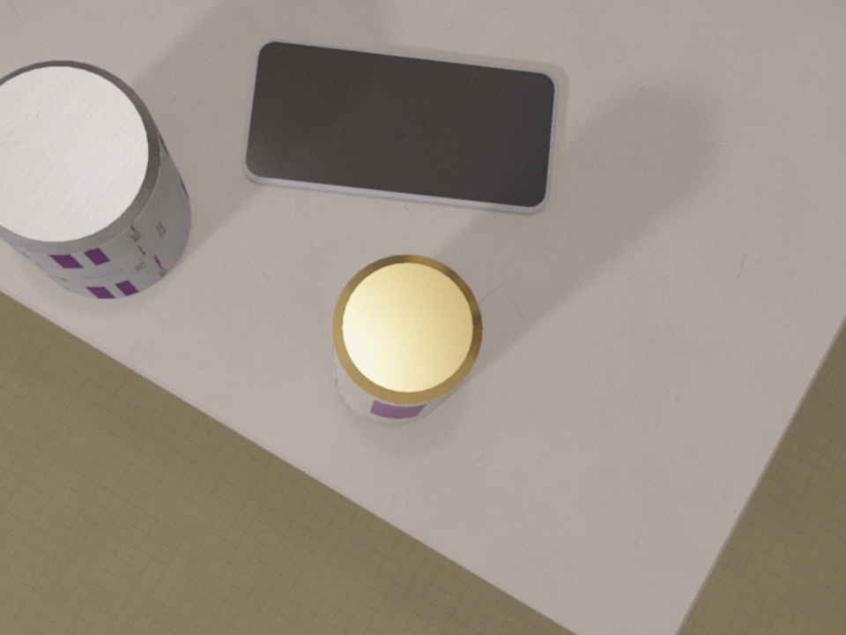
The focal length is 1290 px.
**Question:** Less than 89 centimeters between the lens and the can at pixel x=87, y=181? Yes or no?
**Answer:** yes

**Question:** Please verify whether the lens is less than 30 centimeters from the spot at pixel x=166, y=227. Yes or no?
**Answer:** no

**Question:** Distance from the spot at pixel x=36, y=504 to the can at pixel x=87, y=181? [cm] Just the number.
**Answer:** 78.3

